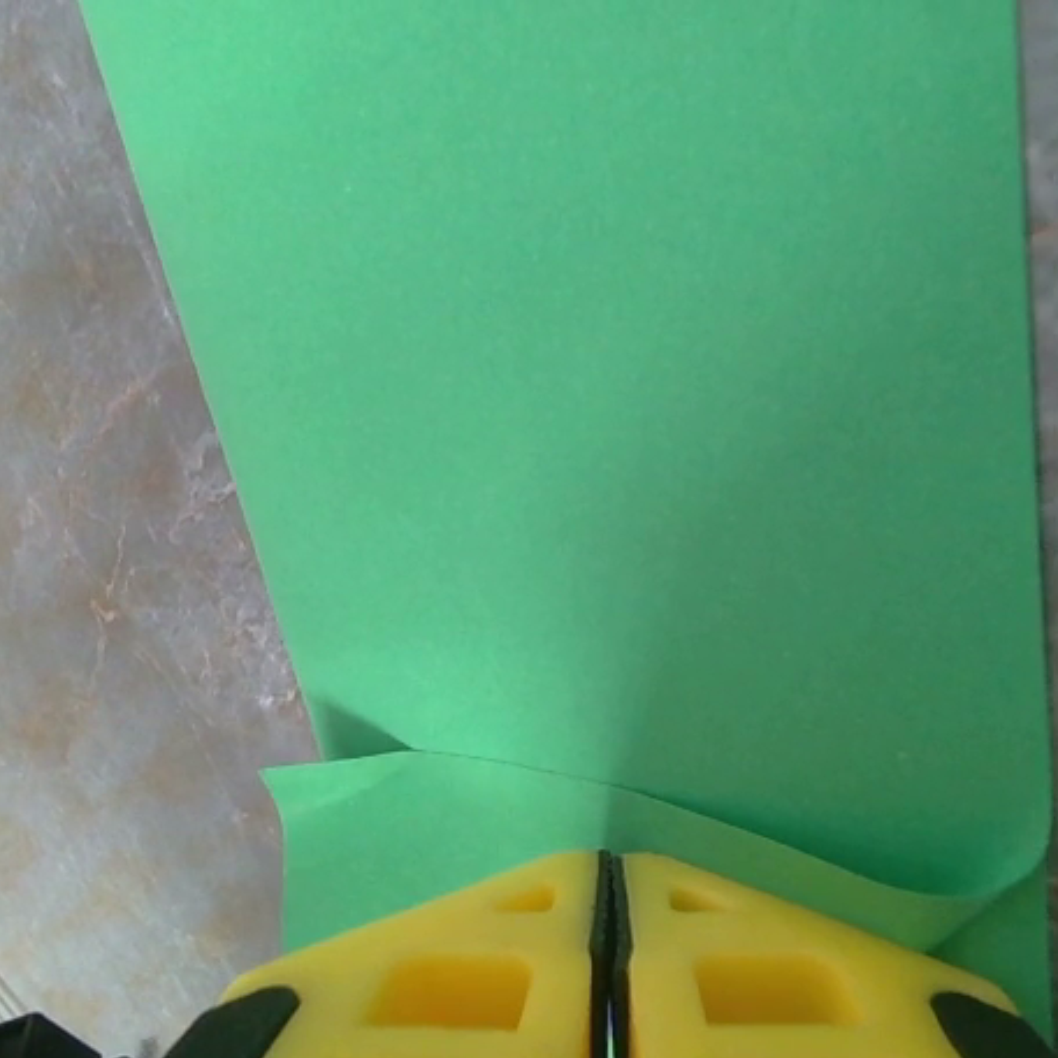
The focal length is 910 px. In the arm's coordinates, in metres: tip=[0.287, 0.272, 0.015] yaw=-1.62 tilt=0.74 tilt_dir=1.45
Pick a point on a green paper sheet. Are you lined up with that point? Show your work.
Green paper sheet: at (604, 314)
Where the gripper would land if lowered straight down: (624, 887)
Error right in the image: about -0.002 m
Error up in the image: about 0.058 m
Image right, in the arm's axes = (cos(yaw), sin(yaw)) = (cos(-1.62), sin(-1.62)) = (-0.049, -0.999)
Image up, in the arm's axes = (-sin(yaw), cos(yaw)) = (0.999, -0.049)
Move = error right * image right + error up * image up = -0.002 * (-0.049, -0.999) + 0.058 * (0.999, -0.049) = (0.058, -0.001) m
New position = tip + move = (0.287, 0.272) + (0.058, -0.001) = (0.345, 0.271) m
Length of the move = sqrt(0.058^2 + (-0.001)^2) = 0.058 m
Lined up (within 0.02 m)? 0.058 >= 0.02, so no
